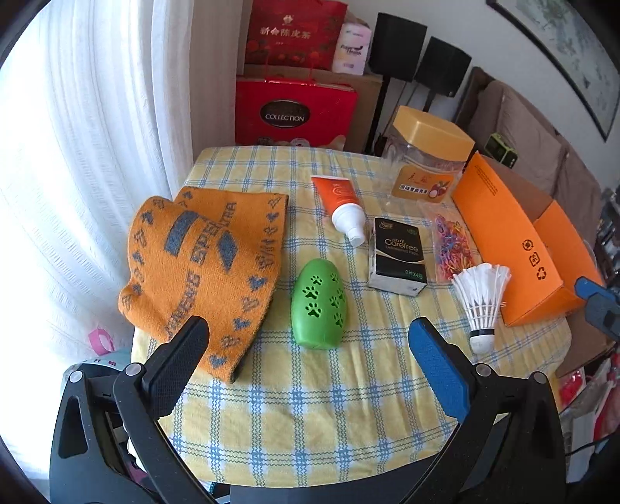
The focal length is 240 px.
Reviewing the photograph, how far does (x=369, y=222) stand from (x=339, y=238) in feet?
0.158

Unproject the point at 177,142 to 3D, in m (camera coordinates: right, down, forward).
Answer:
(-0.170, -0.140, 0.255)

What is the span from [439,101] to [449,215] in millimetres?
908

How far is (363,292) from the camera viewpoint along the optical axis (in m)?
0.212

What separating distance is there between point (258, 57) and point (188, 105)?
343mm

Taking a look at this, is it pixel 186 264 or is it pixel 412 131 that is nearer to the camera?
pixel 186 264

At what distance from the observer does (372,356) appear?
174mm

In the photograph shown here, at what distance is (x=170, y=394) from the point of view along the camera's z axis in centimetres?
6.3

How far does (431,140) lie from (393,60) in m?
0.588

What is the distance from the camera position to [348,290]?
0.689 feet

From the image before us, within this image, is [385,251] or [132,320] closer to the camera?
[132,320]

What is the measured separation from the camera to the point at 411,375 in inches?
6.51

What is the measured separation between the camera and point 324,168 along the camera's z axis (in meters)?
0.326

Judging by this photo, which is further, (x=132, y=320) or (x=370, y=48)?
(x=370, y=48)

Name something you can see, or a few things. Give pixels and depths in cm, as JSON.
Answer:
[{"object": "black tissue pack", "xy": [399, 256], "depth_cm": 20.9}, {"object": "jar", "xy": [426, 163], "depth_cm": 23.0}, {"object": "shuttlecock", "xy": [481, 299], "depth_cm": 18.3}, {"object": "green egg", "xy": [319, 304], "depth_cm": 17.0}, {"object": "orange scarf", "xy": [205, 264], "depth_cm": 16.1}, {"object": "orange tube", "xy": [343, 206], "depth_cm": 23.7}]

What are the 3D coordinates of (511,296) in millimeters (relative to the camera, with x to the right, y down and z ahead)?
(239, 53, 203)

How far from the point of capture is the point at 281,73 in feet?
1.552

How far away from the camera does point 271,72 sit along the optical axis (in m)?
0.469
